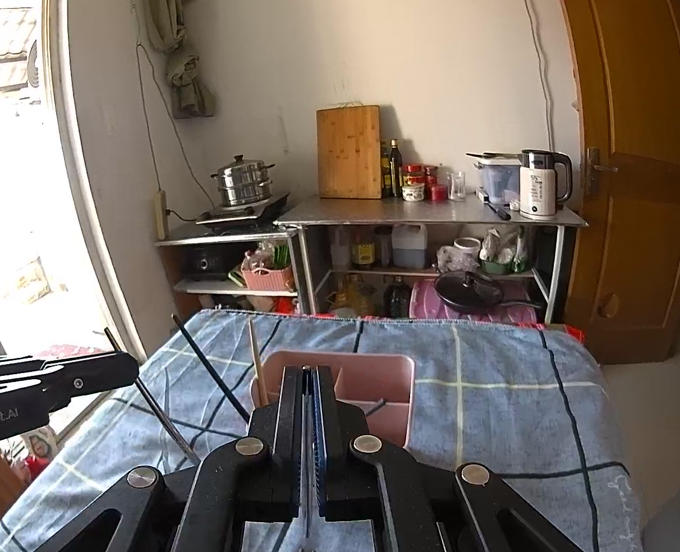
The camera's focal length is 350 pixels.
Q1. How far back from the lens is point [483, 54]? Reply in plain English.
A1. The scene depth at point [483, 54] is 124 cm.

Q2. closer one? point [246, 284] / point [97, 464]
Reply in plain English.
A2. Checking point [246, 284] against point [97, 464], the one with less depth is point [97, 464].

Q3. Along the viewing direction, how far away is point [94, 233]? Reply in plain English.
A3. Seen from the camera, point [94, 233] lies at a depth of 121 cm.

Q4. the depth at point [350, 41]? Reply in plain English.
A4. The estimated depth of point [350, 41] from the camera is 136 cm.

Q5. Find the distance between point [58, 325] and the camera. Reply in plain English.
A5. Point [58, 325] is at a depth of 223 cm.

